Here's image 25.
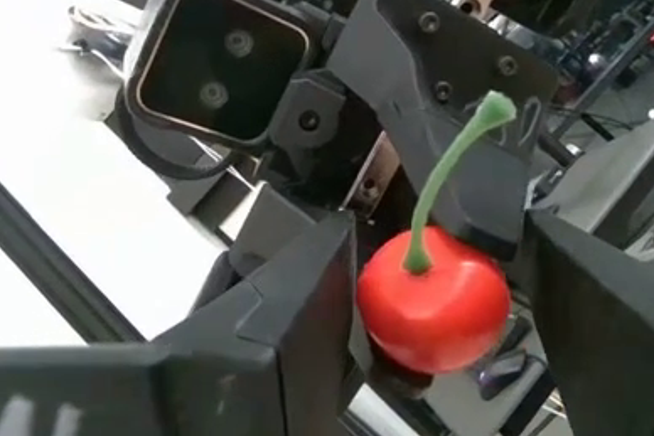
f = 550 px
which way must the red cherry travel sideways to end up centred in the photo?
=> left
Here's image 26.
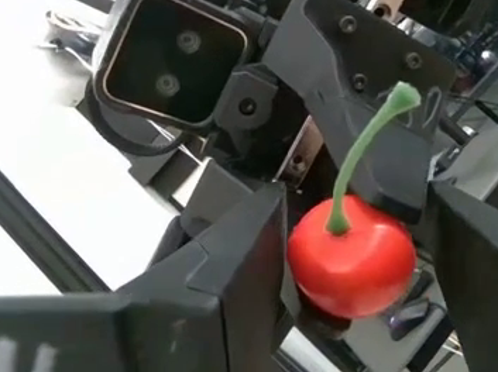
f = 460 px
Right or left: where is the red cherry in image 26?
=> right
